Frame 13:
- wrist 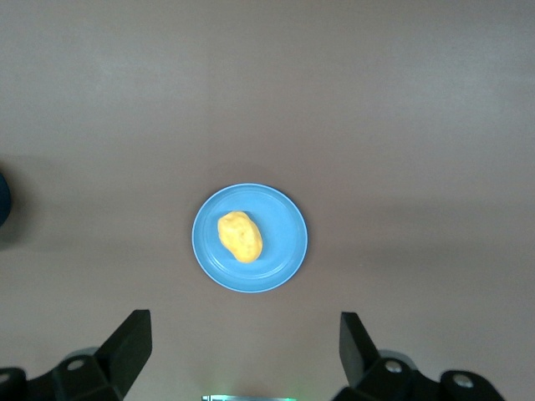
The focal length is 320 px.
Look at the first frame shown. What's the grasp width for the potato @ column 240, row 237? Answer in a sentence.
In reality, the potato @ column 240, row 237 is 5.9 centimetres wide.

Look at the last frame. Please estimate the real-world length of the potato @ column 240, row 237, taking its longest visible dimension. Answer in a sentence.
The real-world length of the potato @ column 240, row 237 comes to approximately 8.7 centimetres.

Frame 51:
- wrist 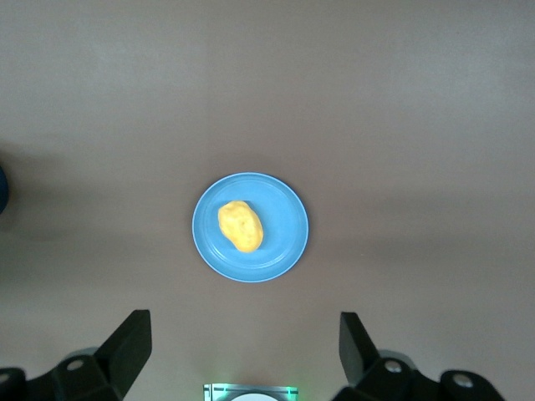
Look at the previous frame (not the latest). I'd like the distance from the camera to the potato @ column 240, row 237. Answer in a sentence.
The potato @ column 240, row 237 is at a depth of 51.8 centimetres.

